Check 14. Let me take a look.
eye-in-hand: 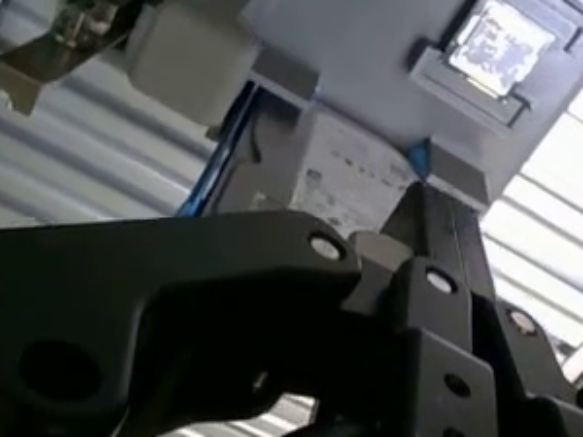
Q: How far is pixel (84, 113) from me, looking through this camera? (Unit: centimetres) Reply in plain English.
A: Its depth is about 39.4 centimetres.
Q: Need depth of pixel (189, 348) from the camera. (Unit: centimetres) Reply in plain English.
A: Roughly 9.8 centimetres from the viewpoint.
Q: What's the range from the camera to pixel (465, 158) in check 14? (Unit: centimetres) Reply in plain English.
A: It's about 36.6 centimetres away.
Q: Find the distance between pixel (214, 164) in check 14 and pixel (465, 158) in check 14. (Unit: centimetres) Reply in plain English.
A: It's about 13.9 centimetres.
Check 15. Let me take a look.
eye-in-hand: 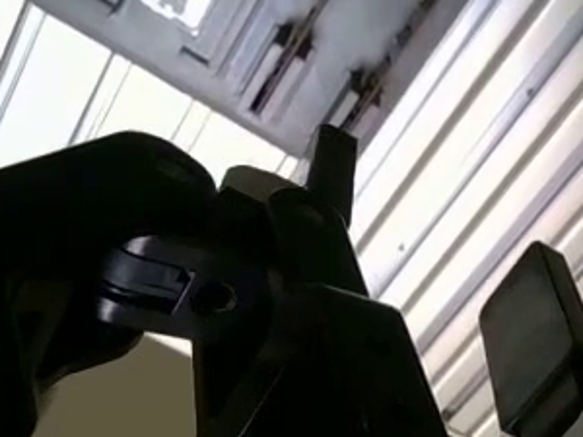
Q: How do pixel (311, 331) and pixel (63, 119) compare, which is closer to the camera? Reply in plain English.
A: Pretty sure it's pixel (311, 331).
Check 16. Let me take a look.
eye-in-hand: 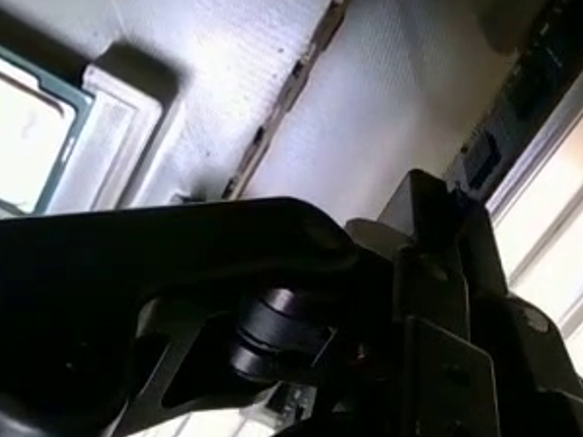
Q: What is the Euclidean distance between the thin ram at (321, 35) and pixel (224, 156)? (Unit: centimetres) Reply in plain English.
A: Around 3.8 centimetres, point to point.
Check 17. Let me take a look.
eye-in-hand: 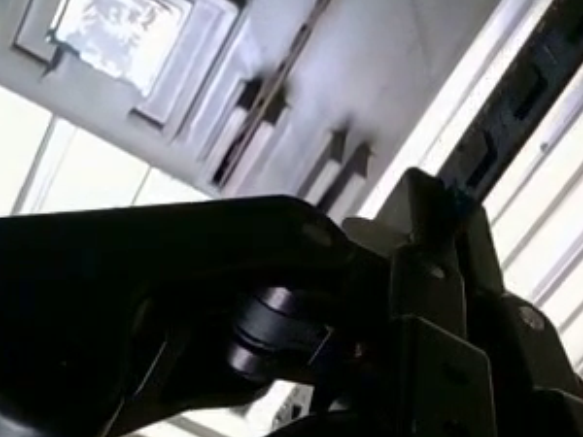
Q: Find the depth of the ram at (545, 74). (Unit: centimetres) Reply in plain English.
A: Estimated at 13.0 centimetres.
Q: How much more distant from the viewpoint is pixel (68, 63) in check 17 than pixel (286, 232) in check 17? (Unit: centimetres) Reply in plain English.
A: Estimated 17.3 centimetres.
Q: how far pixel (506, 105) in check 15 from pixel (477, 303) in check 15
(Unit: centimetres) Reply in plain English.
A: Best guess: 10.8 centimetres.
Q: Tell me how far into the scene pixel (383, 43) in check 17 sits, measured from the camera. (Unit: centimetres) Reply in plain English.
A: Maybe 26.5 centimetres.
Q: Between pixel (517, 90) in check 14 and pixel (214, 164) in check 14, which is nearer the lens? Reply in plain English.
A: Going with pixel (214, 164) in check 14.
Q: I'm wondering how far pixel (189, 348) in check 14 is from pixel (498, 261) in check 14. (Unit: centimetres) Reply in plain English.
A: Close to 32.9 centimetres.
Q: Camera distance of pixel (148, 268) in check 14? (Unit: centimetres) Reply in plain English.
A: Maybe 9.2 centimetres.
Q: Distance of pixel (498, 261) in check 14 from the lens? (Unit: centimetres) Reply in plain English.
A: It's roughly 40.3 centimetres from the lens.
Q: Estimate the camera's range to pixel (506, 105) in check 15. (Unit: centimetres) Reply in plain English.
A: It's roughly 34.0 centimetres from the lens.
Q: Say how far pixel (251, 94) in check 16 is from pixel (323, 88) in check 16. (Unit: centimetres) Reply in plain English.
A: Close to 1.7 centimetres.
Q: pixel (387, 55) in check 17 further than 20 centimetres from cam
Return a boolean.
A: true
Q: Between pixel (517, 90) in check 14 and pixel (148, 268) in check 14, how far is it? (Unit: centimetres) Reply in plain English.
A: About 28.5 centimetres apart.
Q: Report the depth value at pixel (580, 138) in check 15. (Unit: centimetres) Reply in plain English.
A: 34.2 centimetres, roughly.
